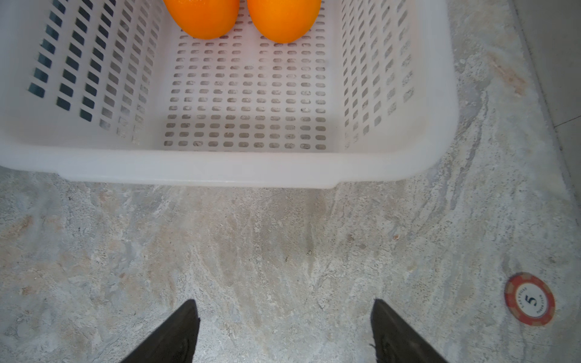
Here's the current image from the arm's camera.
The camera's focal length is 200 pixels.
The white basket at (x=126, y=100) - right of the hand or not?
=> Nope
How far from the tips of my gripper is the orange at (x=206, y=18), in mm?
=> Around 248mm, I'd say.
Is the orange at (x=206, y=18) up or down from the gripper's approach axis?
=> Move up.
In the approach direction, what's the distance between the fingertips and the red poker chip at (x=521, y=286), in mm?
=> It's 69mm.
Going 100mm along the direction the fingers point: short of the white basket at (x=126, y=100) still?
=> Yep
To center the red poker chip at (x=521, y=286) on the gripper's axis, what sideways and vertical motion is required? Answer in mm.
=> The gripper should go 218mm right and 66mm down.
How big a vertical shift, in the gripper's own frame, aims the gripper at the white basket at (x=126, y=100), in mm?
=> Target offset 75mm up.
